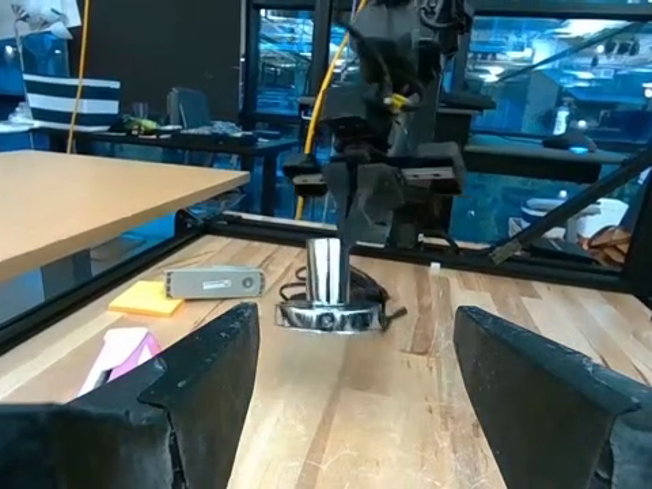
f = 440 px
Prompt: Between the point at (404, 423) and the point at (166, 122), what's closest to the camera?
Response: point at (404, 423)

Prompt: Which is farther away in this picture, the point at (87, 144) or the point at (80, 177)?
Response: point at (87, 144)

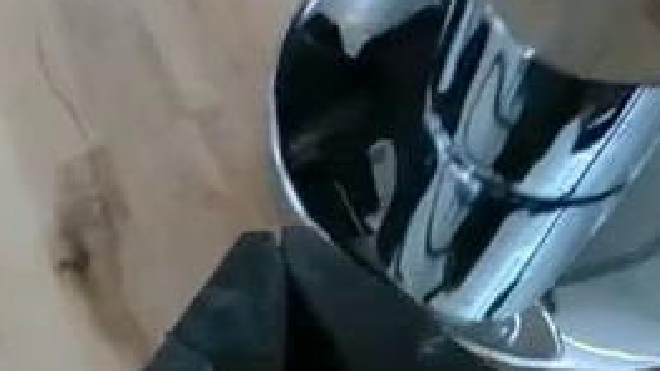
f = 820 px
Prompt: Between the point at (618, 68) and the point at (475, 274), what's closest to the camera?
Response: point at (618, 68)

Prompt: Which is farther away in this picture, the point at (1, 364) or the point at (33, 116)?
Response: point at (33, 116)

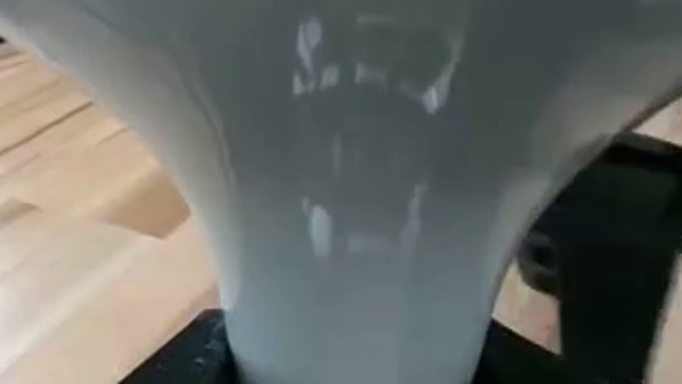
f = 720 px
Prompt: Between the point at (12, 190) and the point at (69, 356), what's closest to the camera?
Response: point at (69, 356)

Prompt: Which is farther away in this picture, the point at (312, 358) or the point at (276, 40)?
Response: point at (312, 358)

